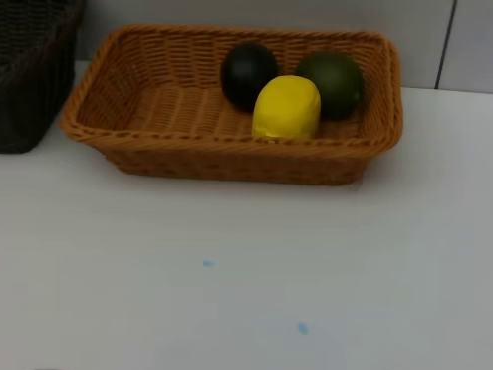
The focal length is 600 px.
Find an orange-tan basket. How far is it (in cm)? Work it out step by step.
Position in the image: (233, 162)
Edges: (68, 98), (402, 110)
Size in the image = √((402 − 68)² + (110 − 98)²) = 334 px
Physical size ≈ 29.3 cm
Depth = focal length × physical size / size in the image = 600 × 29.3 / 334 = 52.6 cm
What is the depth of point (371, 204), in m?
0.535
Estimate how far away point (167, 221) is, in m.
0.521
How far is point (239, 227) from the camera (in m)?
0.515
